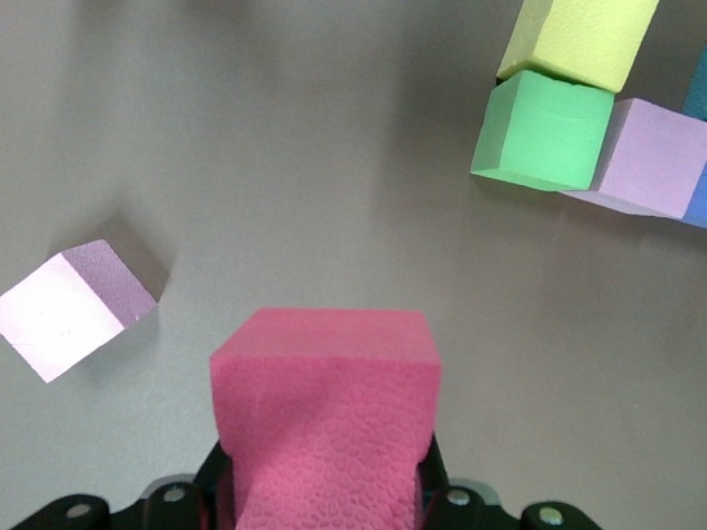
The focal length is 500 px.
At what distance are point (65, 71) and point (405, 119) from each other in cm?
23.1

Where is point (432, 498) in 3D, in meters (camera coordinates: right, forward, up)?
(0.019, 0.116, -0.055)

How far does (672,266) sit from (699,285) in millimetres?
28

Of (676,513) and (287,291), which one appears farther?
(676,513)

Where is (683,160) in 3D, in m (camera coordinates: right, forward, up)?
(0.204, 0.307, 0.064)

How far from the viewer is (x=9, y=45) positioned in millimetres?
334

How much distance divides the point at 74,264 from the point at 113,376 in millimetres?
111

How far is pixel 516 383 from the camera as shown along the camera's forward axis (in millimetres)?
392

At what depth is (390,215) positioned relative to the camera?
365 millimetres

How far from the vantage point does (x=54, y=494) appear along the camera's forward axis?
392mm

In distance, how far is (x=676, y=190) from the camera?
310 millimetres

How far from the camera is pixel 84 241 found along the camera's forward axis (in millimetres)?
359

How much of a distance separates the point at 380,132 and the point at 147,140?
6.34 inches

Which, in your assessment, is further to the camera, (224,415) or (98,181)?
(98,181)

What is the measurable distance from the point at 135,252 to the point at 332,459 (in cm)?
28.2

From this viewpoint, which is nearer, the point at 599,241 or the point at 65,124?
the point at 65,124

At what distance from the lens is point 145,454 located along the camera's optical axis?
0.389m

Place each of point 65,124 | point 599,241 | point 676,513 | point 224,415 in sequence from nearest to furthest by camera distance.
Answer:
point 224,415, point 65,124, point 599,241, point 676,513

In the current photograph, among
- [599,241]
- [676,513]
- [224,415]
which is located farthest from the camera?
[676,513]

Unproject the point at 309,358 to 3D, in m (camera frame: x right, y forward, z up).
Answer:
(-0.011, 0.127, -0.024)

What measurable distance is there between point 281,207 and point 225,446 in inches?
9.63

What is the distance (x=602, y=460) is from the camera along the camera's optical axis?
1.336 ft

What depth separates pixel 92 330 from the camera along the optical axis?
309 millimetres
